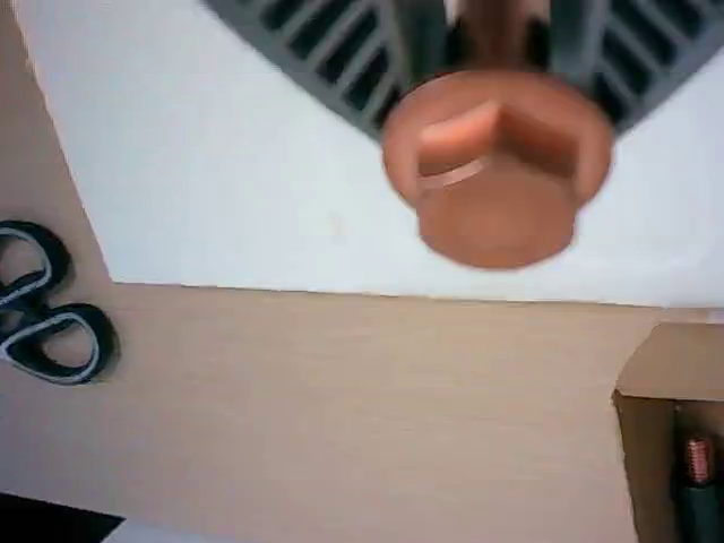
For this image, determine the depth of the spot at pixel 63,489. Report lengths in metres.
The distance from the camera to the spot at pixel 63,489 is 0.250 metres.

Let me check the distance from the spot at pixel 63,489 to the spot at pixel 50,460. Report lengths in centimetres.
The segment joining the spot at pixel 63,489 and the spot at pixel 50,460 has a length of 1.6 centimetres.

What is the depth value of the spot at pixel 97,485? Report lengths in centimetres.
The estimated depth of the spot at pixel 97,485 from the camera is 25.2 centimetres.

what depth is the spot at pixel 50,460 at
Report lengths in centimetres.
From the lens, the spot at pixel 50,460 is about 24.7 centimetres away.

